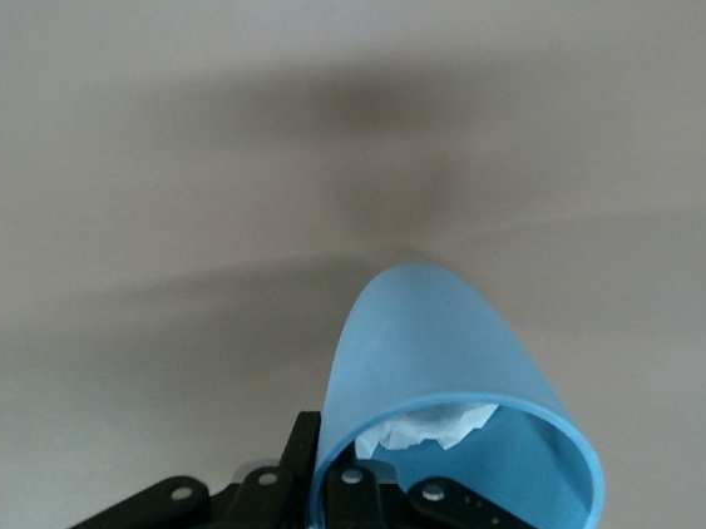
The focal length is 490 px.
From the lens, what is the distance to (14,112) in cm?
20.7

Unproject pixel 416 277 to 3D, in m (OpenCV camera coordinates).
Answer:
(0.028, 0.006, 0.213)

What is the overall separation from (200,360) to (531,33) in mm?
234

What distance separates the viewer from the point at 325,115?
210 mm

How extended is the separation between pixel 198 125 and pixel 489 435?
178 mm

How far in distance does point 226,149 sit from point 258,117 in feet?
0.07

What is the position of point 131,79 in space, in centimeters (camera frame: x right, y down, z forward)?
(-9.3, -7.7, 20.1)

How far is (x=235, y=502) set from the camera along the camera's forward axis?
4.25 inches

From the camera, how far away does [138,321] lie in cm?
26.4

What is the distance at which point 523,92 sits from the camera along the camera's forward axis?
8.11 inches

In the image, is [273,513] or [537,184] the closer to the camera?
[273,513]

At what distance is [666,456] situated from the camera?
0.33m

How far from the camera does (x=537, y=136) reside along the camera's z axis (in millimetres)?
216

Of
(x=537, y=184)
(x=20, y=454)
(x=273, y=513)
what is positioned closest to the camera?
(x=273, y=513)

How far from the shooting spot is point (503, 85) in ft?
0.67

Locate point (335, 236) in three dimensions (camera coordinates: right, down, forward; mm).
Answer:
(-9, -14, 240)

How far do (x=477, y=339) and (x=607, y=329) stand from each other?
0.525 feet

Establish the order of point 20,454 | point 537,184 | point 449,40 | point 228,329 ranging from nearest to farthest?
point 449,40, point 537,184, point 228,329, point 20,454

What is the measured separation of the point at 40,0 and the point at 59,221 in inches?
3.80

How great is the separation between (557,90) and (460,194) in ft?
0.20

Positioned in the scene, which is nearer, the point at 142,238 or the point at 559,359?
the point at 142,238

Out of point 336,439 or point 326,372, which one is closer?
point 336,439

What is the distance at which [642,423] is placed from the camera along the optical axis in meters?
0.31
